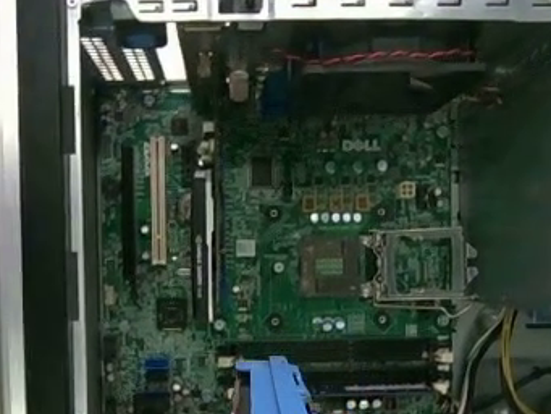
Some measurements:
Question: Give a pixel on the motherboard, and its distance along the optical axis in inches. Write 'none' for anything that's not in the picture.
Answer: x=290, y=238, 17.6 inches

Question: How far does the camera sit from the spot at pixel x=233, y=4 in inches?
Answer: 11.7 inches

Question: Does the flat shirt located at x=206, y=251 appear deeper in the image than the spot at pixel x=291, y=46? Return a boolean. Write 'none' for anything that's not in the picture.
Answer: none

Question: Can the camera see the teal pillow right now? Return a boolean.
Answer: False

